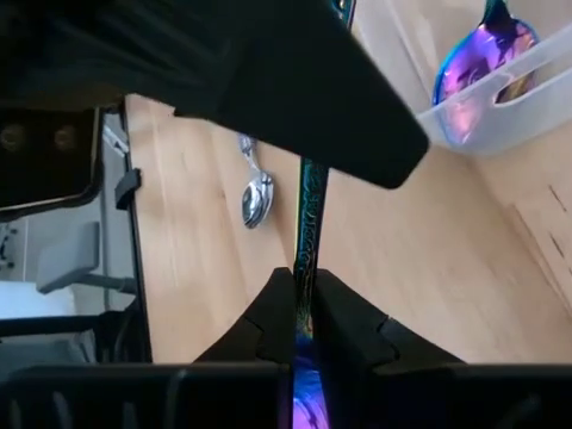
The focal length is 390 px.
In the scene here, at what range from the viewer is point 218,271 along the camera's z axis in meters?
0.330

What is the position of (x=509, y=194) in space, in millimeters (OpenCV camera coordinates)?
(109, -10, 191)

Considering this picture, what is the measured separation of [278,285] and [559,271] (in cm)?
14.5

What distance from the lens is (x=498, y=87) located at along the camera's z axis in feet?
0.500

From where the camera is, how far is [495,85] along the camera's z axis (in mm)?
151

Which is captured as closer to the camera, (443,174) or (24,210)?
(24,210)

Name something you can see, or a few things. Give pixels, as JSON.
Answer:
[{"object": "teal spoon", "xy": [303, 227]}]

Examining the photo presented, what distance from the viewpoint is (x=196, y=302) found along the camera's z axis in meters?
0.343

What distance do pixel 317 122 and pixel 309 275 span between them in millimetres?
44

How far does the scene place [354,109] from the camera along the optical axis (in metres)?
0.070

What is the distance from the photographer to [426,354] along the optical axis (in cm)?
6.2

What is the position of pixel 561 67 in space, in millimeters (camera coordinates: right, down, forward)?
(130, -70, 186)

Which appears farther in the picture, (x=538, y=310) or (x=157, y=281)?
(x=157, y=281)

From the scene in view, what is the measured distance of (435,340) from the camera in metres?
0.202

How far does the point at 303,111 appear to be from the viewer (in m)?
0.070

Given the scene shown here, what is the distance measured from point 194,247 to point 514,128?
27.1cm

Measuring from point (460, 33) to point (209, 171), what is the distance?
9.18 inches

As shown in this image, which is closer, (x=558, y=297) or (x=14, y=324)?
(x=558, y=297)
